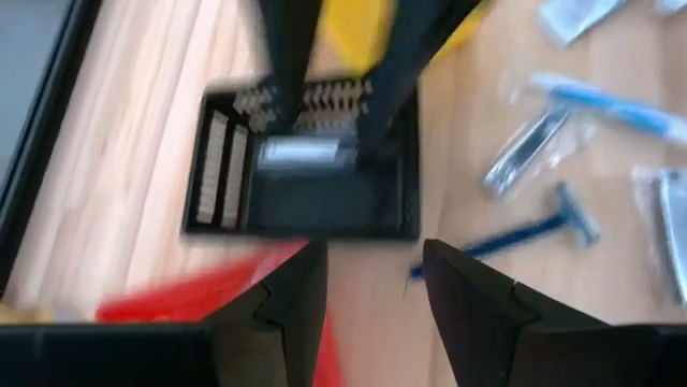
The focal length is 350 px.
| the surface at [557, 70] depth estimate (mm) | 247 |
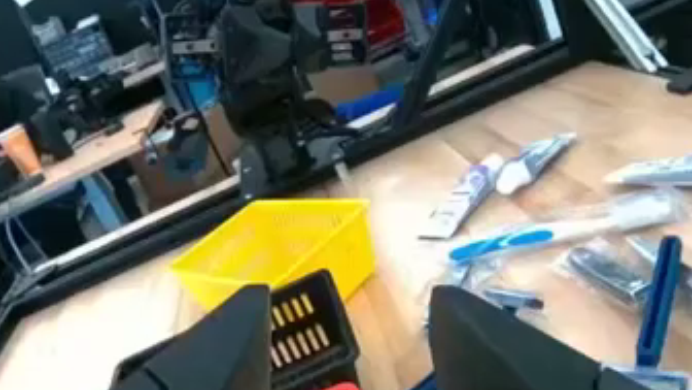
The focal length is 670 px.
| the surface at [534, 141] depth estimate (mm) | 628 |
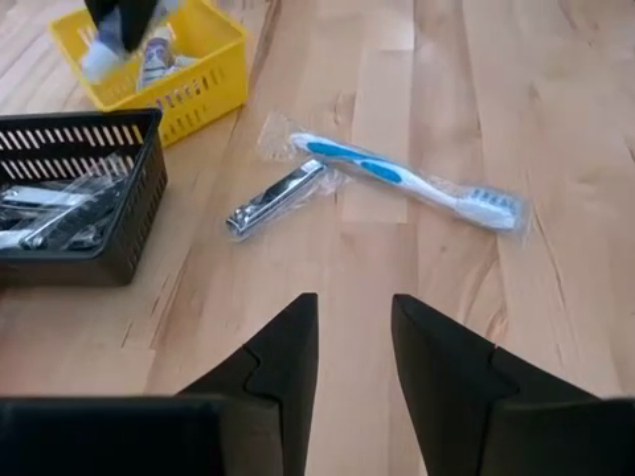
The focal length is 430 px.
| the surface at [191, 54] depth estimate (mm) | 384 |
